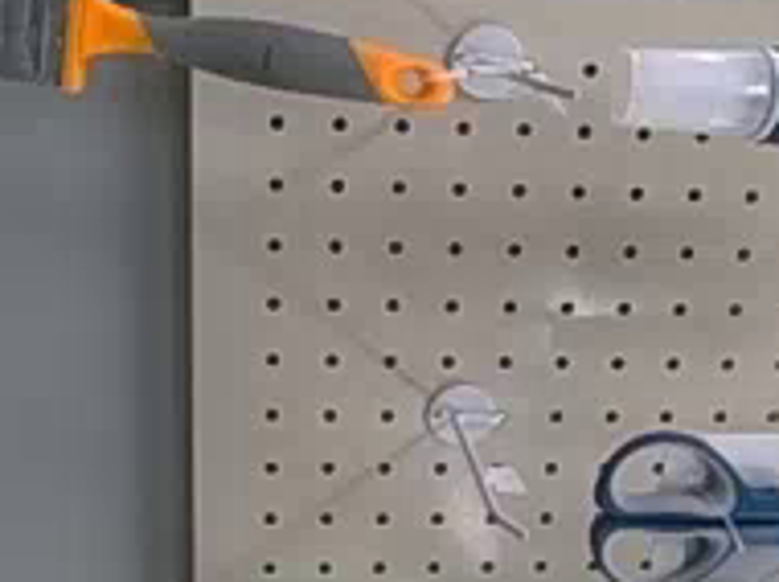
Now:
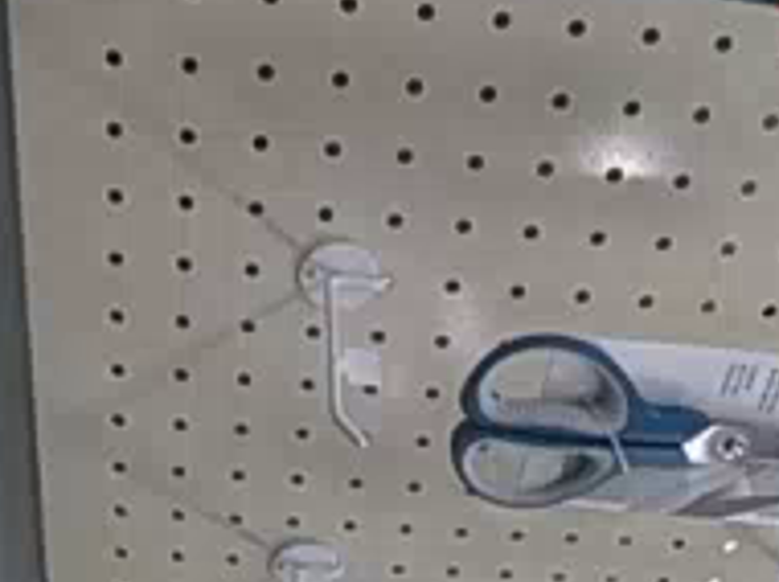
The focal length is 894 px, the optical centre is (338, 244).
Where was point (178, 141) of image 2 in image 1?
[326, 309]
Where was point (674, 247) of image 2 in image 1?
[737, 367]
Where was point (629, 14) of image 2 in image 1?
[676, 178]
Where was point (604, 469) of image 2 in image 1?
[722, 549]
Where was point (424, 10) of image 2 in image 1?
[518, 189]
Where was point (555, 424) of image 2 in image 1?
[676, 510]
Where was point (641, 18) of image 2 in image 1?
[686, 181]
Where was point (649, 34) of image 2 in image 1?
[693, 194]
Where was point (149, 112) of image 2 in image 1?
[302, 287]
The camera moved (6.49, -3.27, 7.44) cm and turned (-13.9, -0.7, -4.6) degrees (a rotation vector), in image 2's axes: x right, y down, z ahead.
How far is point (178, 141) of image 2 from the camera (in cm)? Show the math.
Match in image 1: (326, 309)
Lens distortion: small
Without the rotation = (326, 309) rotated by (13.9, 0.7, 4.6) degrees = (340, 90)
Disparity in x = 340 - 178 = 162 px
Pixels from centre = 340 - 338 = 2 px
Depth = (focal length * move right - pixels from centre * move ahead) / disparity = (894 * 6.49 - 2 * 7.44) / 162 = (5802.06 - 14.88) / 162 = 5787.18 / 162 = 35.7 cm
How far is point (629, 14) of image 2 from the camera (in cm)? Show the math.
Match in image 1: (676, 178)
Lens distortion: small
Without the rotation = (676, 178) rotated by (13.9, 0.7, 4.6) degrees = (718, -19)
Disparity in x = 718 - 629 = 89 px
Pixels from centre = 718 - 338 = 380 px
Depth = (focal length * move right - pixels from centre * move ahead) / disparity = (894 * 6.49 - 380 * 7.44) / 89 = (5802.06 - 2827.2) / 89 = 2974.86 / 89 = 33.4 cm
